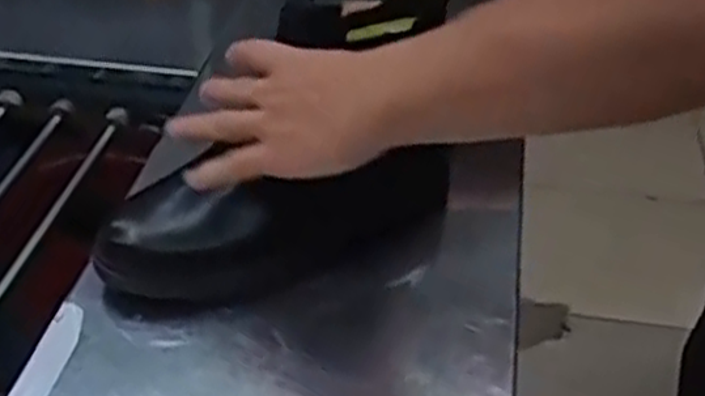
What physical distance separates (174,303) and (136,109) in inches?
13.64

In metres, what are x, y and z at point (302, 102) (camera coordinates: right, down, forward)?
(-0.029, -0.056, 0.540)

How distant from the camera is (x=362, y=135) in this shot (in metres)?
0.508

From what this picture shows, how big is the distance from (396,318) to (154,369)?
158mm

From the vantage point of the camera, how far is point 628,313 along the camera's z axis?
5.403ft

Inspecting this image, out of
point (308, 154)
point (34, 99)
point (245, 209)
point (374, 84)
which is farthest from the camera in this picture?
point (34, 99)

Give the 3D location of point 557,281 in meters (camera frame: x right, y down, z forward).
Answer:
(0.352, 0.143, 1.610)

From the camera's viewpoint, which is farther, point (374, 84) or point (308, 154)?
point (308, 154)

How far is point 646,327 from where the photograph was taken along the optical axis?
1661mm

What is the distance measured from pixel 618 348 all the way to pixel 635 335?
3.8 cm

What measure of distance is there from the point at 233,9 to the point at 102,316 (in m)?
0.563

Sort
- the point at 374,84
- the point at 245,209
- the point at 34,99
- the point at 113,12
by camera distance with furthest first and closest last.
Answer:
1. the point at 113,12
2. the point at 34,99
3. the point at 245,209
4. the point at 374,84

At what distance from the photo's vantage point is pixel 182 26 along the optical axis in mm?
1153

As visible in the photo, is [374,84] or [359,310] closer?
[374,84]

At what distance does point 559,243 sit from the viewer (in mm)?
1585

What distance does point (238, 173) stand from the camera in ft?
1.841

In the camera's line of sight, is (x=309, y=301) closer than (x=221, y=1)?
Yes

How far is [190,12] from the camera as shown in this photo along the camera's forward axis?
3.713 ft

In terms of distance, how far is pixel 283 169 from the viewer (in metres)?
0.550

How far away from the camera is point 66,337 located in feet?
1.912

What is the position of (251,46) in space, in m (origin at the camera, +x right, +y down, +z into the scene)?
(-0.065, -0.098, 0.589)

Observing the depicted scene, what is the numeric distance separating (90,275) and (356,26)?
0.843ft

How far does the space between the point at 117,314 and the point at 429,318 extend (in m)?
0.209
